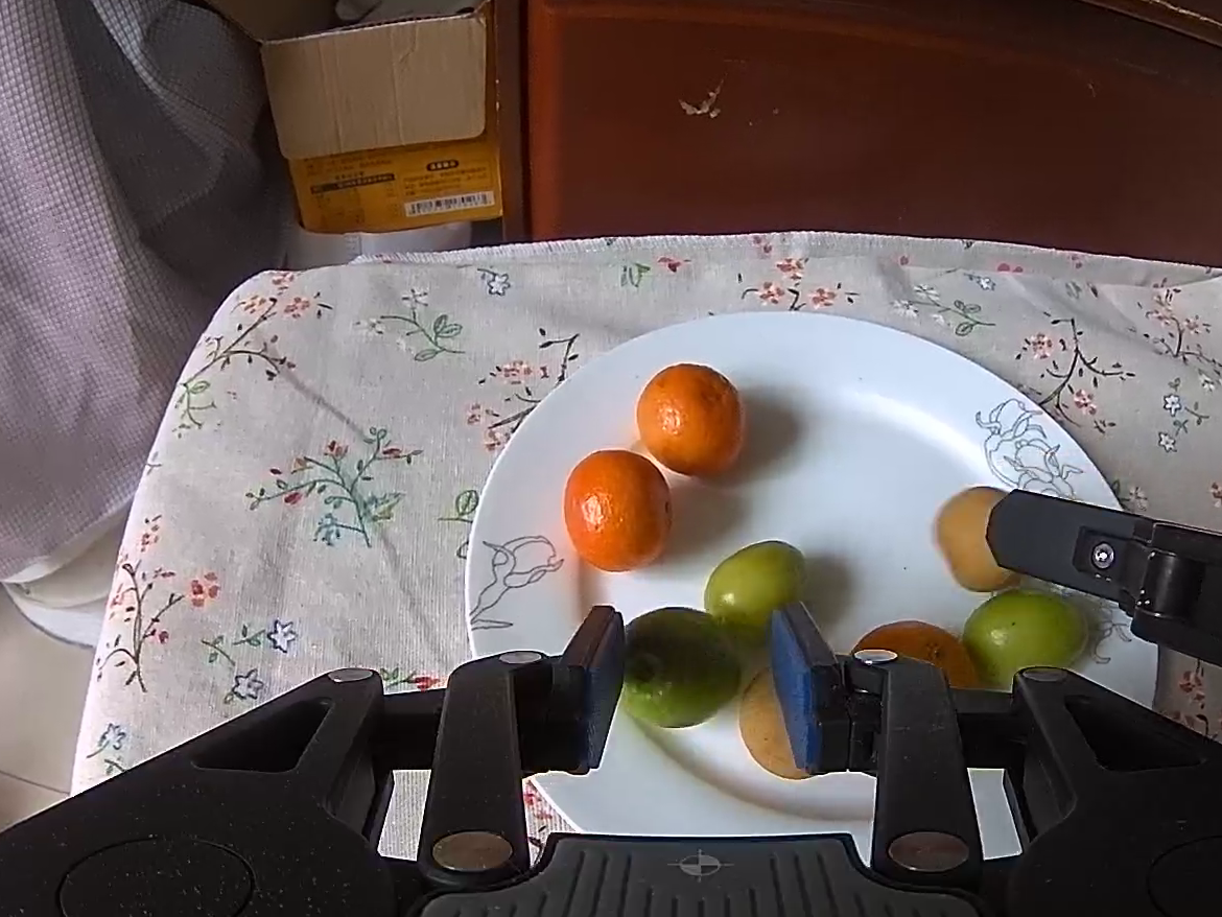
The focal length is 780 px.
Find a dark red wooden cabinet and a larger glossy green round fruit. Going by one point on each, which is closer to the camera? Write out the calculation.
Dark red wooden cabinet: pixel (911, 102), depth ≈ 27.5 cm
Larger glossy green round fruit: pixel (681, 668), depth ≈ 16.6 cm
Comparison: 16.6 < 27.5
Closer: larger glossy green round fruit
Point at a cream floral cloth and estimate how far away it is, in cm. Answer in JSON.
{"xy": [336, 395], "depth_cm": 25.3}
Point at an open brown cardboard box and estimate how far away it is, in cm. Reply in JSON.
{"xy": [378, 81], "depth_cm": 35.7}
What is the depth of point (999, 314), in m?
0.30
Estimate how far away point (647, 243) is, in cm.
31.0
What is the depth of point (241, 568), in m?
0.20
